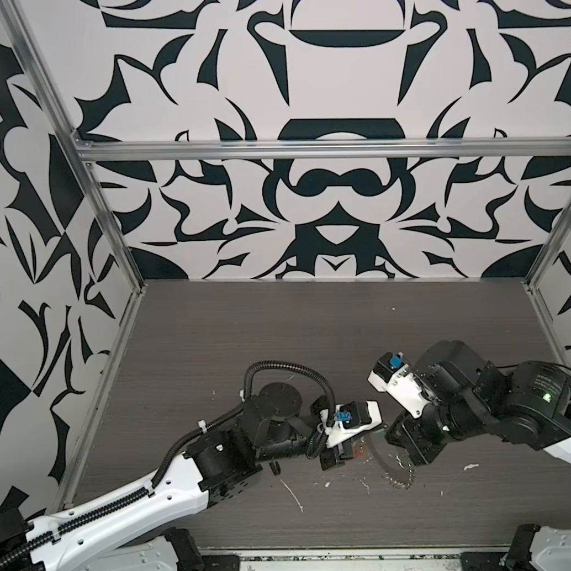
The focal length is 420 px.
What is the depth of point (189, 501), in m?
0.485
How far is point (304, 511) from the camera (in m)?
0.832
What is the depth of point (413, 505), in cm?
84.0
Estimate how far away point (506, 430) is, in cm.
43.5
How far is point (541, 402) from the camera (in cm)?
42.0
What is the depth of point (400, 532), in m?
0.810
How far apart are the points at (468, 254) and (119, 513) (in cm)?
107.6
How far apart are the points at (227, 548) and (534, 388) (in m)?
0.644
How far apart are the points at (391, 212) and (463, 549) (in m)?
0.791
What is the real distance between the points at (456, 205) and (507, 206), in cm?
13.2
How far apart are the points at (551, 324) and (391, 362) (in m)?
0.845
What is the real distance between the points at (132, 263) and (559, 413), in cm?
113.5
